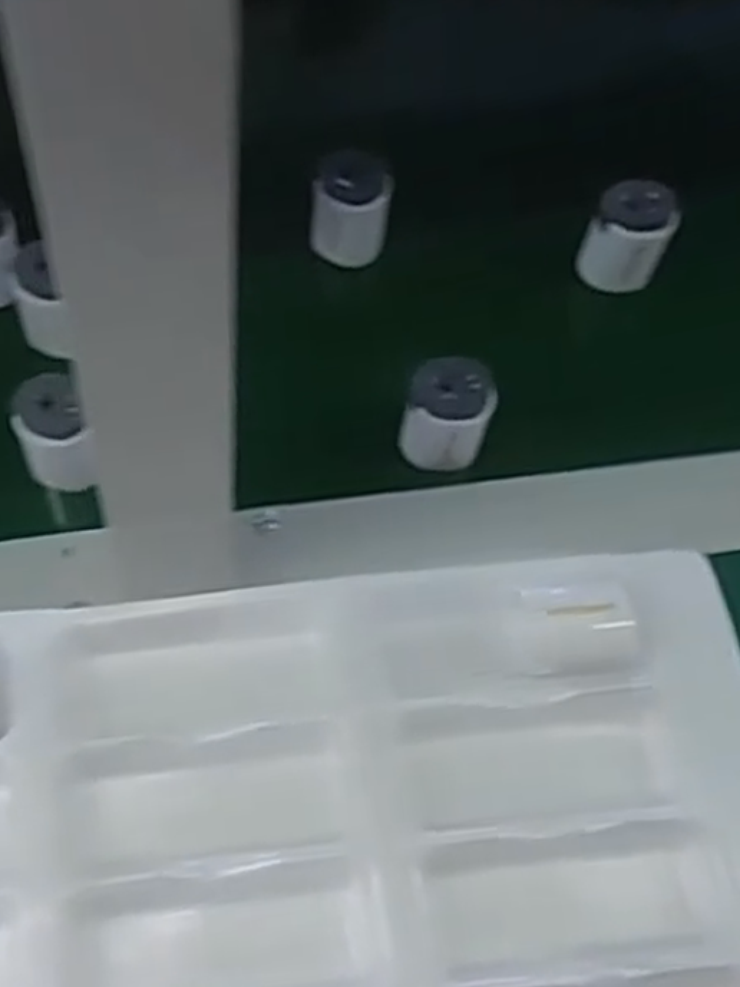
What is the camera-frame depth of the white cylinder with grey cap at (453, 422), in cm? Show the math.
Edges: (447, 356), (447, 474)
Real span across the view ~ 4.5 cm
Span in pixels = 474 - 356 = 118 px
Focal length ~ 1110 px
Distance = focal length * real span / span in pixels = 1110 * 4.5 / 118 = 42.3 cm
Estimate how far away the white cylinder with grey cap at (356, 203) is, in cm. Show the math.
Edges: (351, 150), (351, 270)
Real span across the view ~ 5.1 cm
Span in pixels = 270 - 150 = 120 px
Distance = focal length * real span / span in pixels = 1110 * 5.1 / 120 = 47.2 cm
